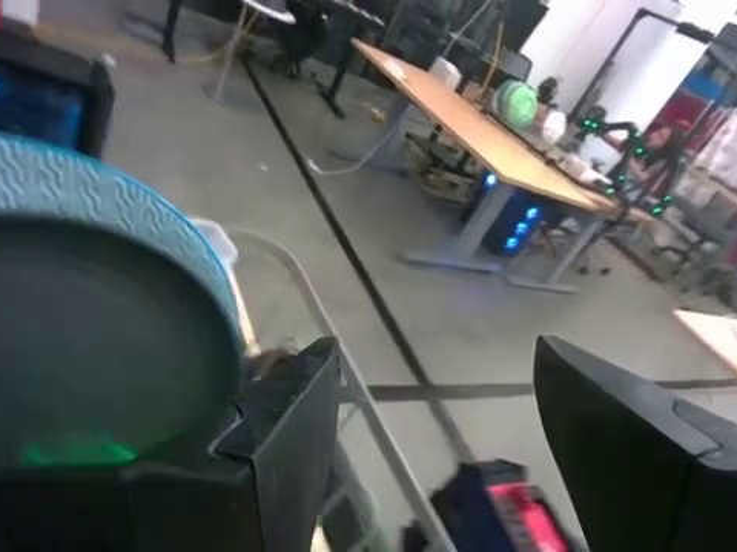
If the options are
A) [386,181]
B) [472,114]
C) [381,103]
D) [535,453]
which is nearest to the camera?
[535,453]

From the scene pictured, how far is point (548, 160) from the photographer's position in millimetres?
2886

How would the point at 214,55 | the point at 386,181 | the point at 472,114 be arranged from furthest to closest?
the point at 214,55, the point at 386,181, the point at 472,114

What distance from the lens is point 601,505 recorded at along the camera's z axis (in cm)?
7.6

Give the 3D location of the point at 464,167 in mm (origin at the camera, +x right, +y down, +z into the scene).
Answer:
(755, -848, 3873)

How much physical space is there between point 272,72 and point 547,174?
2743mm

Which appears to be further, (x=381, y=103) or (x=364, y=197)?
(x=381, y=103)

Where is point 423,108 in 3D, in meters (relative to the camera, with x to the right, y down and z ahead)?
(0.291, -0.890, 2.629)

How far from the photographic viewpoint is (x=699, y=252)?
4525mm

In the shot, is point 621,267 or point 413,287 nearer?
point 413,287

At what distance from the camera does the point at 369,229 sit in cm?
272.9

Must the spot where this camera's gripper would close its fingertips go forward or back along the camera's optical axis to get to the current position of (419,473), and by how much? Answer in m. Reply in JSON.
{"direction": "forward", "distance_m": 1.411}

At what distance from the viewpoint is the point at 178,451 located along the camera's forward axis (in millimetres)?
62

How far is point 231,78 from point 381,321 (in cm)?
255.0

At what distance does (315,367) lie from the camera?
8.8cm

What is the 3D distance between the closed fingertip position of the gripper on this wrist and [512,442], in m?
1.870

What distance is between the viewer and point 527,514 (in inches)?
40.63

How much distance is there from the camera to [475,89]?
3398mm

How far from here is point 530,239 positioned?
3.194 m

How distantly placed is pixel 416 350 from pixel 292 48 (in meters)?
2.982

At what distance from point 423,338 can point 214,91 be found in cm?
233.4

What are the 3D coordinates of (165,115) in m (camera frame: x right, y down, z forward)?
(-1.095, -0.870, 2.783)

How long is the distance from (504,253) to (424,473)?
1960 mm

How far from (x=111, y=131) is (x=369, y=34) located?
85.05 inches

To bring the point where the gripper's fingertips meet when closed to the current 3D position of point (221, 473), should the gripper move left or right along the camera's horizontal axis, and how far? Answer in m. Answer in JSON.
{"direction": "left", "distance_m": 0.035}

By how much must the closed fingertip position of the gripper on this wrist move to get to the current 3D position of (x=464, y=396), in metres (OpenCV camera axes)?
(0.353, 0.445, 1.804)

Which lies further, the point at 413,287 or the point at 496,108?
the point at 496,108
